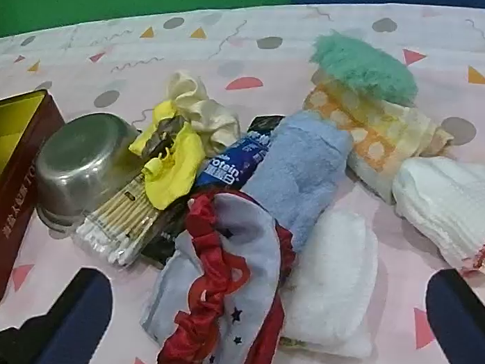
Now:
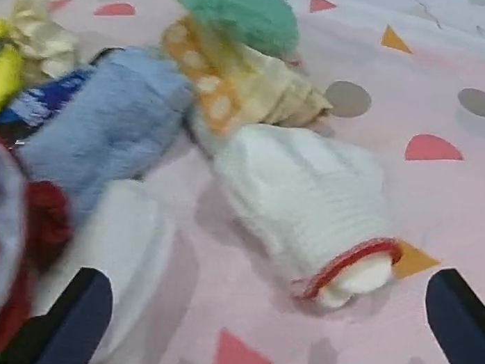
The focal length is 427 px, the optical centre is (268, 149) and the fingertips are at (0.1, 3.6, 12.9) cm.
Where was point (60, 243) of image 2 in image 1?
[288, 266]
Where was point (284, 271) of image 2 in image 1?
[453, 256]
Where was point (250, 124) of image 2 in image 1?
[407, 158]
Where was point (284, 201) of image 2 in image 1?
[445, 207]
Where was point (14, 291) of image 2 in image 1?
[274, 302]
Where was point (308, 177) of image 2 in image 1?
[457, 188]
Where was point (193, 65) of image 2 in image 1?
[341, 122]
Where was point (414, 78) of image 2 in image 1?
out of view
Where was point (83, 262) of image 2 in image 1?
[314, 276]
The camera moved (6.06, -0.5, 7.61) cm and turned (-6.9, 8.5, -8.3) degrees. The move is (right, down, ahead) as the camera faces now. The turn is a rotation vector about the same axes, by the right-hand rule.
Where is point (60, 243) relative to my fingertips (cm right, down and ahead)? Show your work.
Same point in image 1: (288, 266)
Lens distortion: too large to triangulate
Depth ≈ 16.8 cm
Right of the camera ≈ -9.1 cm
Down from the camera ≈ 4.1 cm
From the fingertips = (right, down, depth) - fingertips = (-9.1, 4.1, 16.8) - (0.1, 3.6, 12.9) = (-9.2, 0.5, 3.9) cm
Between the fingers? no
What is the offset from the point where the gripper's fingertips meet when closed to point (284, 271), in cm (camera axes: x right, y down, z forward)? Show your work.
Same point in image 1: (453, 256)
Lens distortion: too large to triangulate
Depth ≈ 18.1 cm
Right of the camera = (x - centre x) · depth / focal length = (284 - 268) · 18.1 / 427 = 0.7 cm
Down from the camera = (y - centre y) · depth / focal length = (271 - 149) · 18.1 / 427 = 5.2 cm
From the fingertips = (right, down, depth) - fingertips = (0.7, 5.2, 18.1) - (0.1, 3.6, 12.9) = (0.6, 1.6, 5.2) cm
Between the fingers? no
